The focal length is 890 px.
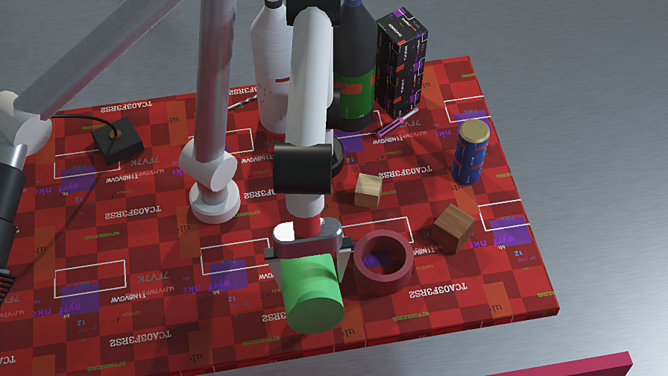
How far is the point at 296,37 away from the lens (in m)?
1.262

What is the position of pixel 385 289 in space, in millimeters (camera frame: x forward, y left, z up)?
(1479, -86, -169)

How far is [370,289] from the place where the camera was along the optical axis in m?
1.489

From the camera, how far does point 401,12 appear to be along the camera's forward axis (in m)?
1.593

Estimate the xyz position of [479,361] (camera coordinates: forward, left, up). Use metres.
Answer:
(2.234, -0.364, -0.436)

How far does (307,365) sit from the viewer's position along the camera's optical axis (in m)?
2.229

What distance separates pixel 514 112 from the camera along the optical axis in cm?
269.6

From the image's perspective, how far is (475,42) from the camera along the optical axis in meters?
2.862

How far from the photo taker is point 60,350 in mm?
1439

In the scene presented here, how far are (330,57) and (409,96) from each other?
0.337 m

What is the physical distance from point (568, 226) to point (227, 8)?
4.882 feet

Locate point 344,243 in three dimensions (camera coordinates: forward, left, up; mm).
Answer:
(1339, -15, -84)

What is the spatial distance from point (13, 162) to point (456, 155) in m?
0.745

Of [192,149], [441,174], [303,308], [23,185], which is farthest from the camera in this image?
[441,174]

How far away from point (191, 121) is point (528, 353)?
108.2cm

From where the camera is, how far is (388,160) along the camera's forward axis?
1.657m

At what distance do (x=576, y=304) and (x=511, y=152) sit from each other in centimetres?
50.9

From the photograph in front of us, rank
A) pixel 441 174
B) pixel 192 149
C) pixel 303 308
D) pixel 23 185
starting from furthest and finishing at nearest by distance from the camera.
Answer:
pixel 441 174
pixel 192 149
pixel 303 308
pixel 23 185

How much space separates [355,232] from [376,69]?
320mm

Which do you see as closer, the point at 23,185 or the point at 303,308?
the point at 23,185

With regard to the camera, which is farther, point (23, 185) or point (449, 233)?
point (449, 233)

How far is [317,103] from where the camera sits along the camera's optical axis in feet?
4.026
